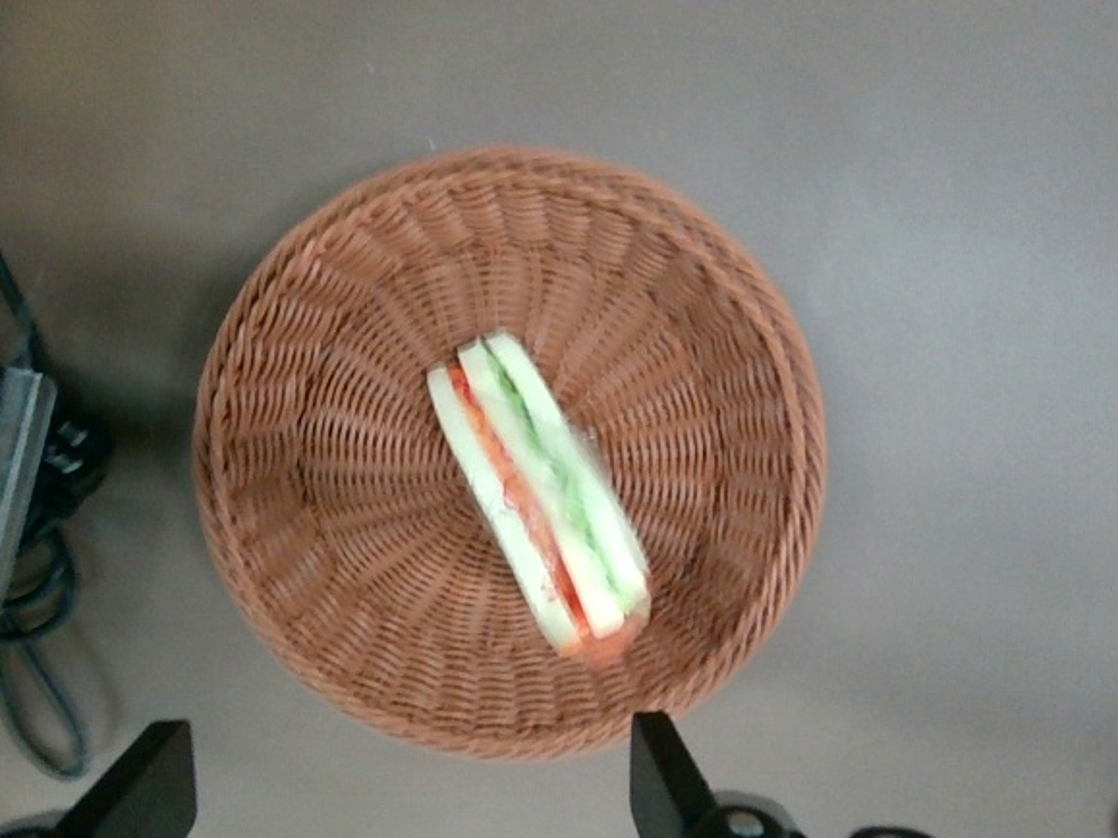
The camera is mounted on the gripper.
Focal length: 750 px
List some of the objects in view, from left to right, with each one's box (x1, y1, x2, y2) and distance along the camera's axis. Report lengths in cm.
1. brown wicker basket: [195, 149, 825, 759], 39.5 cm
2. wrapped sandwich: [429, 332, 651, 664], 30.1 cm

